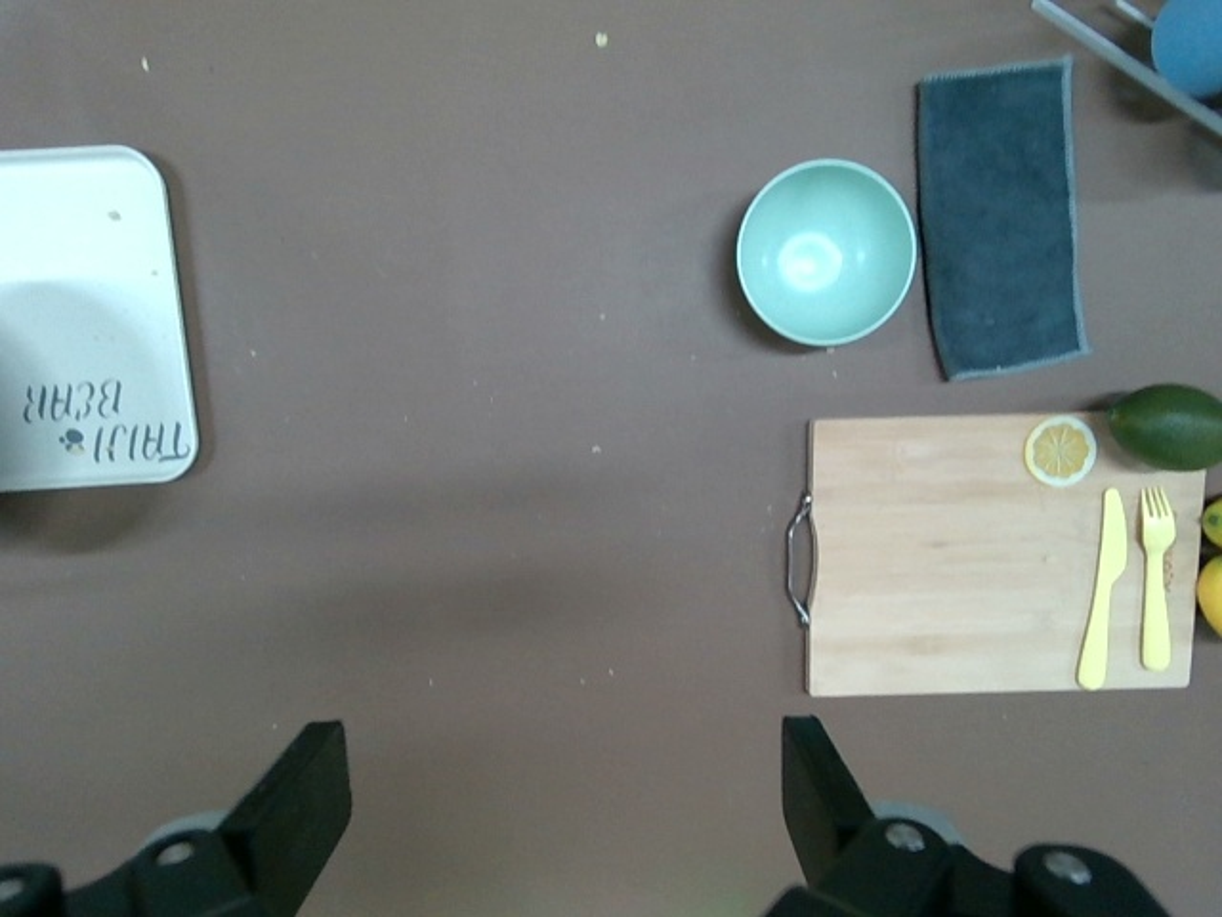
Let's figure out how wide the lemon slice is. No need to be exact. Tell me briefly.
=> The estimated width of the lemon slice is 6 cm.
